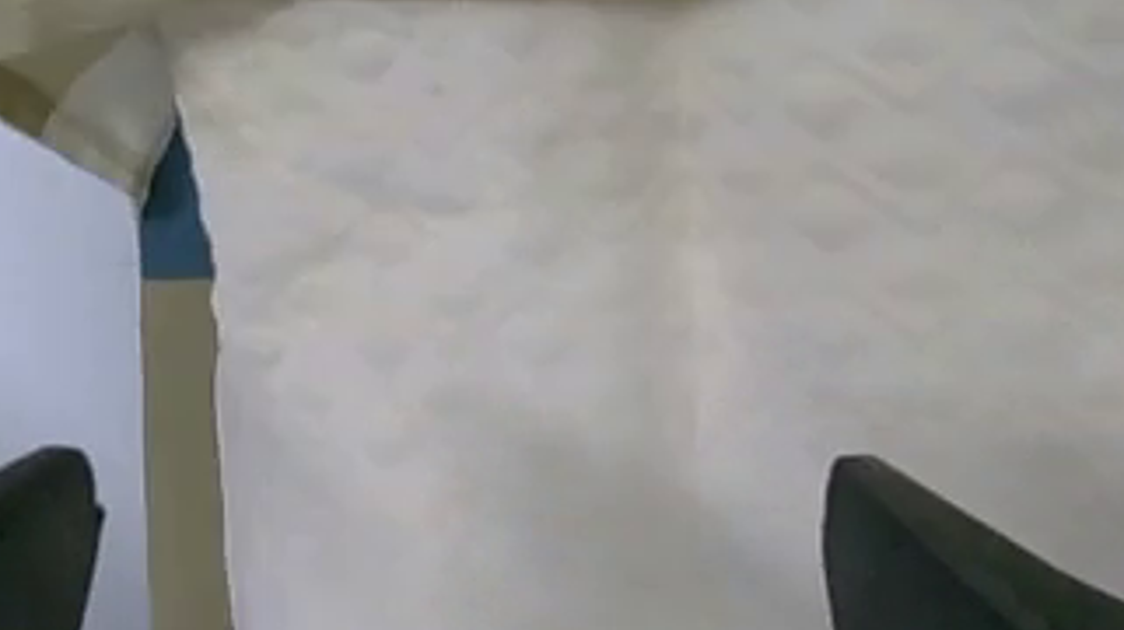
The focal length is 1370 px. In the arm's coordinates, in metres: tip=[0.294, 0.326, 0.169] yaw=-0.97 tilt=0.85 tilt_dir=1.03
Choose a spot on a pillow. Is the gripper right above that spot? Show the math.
Pillow: at (512, 425)
Going straight down, the gripper lands at: (687, 368)
Gap right in the image ≈ -0.023 m
Gap up in the image ≈ -0.009 m
Image right, in the arm's axes = (cos(yaw), sin(yaw)) = (cos(-0.97), sin(-0.97)) = (0.565, -0.825)
Image up, in the arm's axes = (-sin(yaw), cos(yaw)) = (0.825, 0.565)
Move = gap right * image right + gap up * image up = -0.023 * (0.565, -0.825) + (-0.009) * (0.825, 0.565) = (-0.020, 0.014) m
Goal = tip + move = (0.294, 0.326) + (-0.020, 0.014) = (0.274, 0.340) m
Distance to move = sqrt((-0.020)^2 + 0.014^2) = 0.024 m
Lined up (within 0.02 m)? 0.024 >= 0.02, so no
